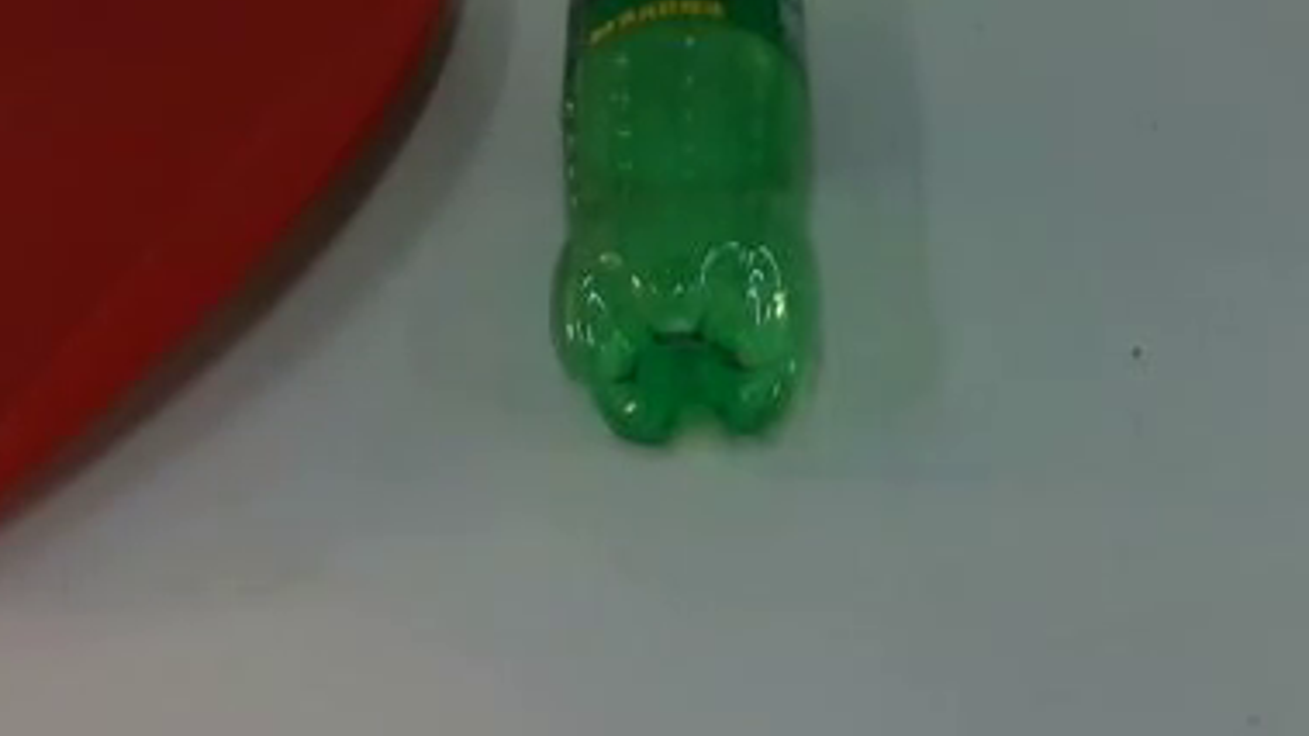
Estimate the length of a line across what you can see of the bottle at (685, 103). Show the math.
Real span ≈ 6.0 cm
Opposite edges: (564, 103), (806, 103)
Span in the image = 806 - 564 = 242 px
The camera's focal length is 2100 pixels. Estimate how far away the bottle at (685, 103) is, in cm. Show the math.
Distance = focal length * real span / span in the image = 2100 * 6.0 / 242 = 52.1 cm
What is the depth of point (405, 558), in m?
0.492
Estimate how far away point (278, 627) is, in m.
0.479
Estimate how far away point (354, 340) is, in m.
0.538
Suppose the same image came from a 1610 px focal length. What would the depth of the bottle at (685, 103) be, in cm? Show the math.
Distance = focal length * real span / span in the image = 1610 * 6.0 / 242 = 39.9 cm
